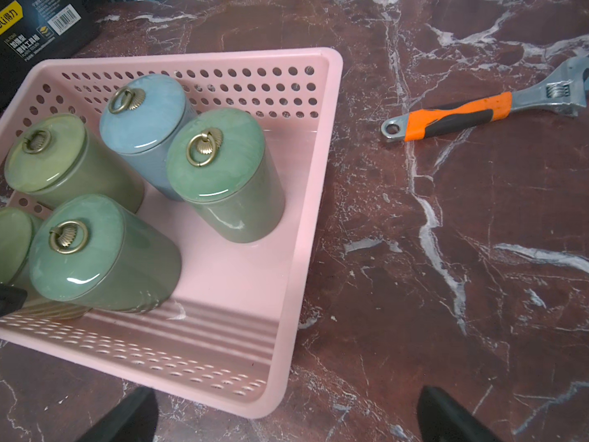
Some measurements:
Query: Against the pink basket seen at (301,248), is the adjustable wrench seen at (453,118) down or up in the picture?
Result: up
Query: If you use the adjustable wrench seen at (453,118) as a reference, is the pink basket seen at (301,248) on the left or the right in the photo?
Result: left
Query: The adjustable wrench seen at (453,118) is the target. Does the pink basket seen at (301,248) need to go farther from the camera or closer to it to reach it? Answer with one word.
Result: farther
